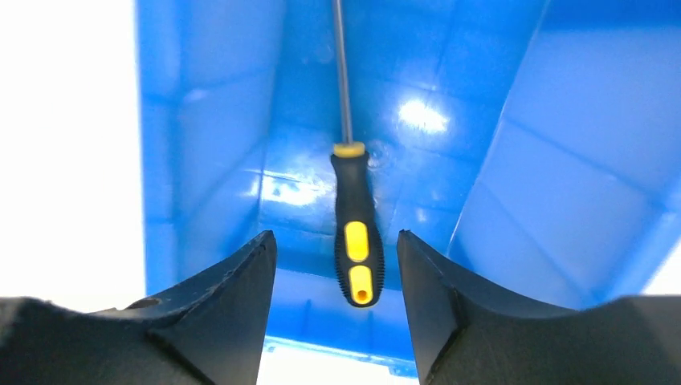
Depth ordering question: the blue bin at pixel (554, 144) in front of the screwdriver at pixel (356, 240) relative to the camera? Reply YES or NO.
YES
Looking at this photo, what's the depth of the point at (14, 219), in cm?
23.3 centimeters.
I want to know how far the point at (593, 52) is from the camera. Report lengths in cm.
I'd estimate 12.9 centimeters.
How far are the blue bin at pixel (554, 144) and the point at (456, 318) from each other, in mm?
I'd say 105 millimeters.
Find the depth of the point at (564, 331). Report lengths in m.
0.043 meters or so.
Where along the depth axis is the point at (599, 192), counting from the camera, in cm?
Approximately 11.6 centimeters.
